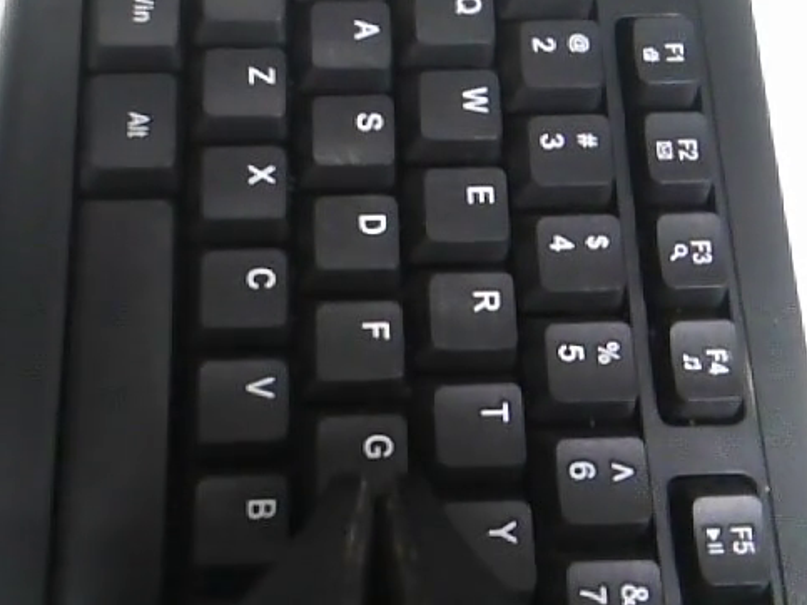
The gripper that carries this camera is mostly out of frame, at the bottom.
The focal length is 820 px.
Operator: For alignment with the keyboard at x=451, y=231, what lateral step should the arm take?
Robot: 13 mm right
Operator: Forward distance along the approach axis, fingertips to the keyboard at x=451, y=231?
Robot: 38 mm
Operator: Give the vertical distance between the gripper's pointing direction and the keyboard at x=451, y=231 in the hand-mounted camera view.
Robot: 43 mm up
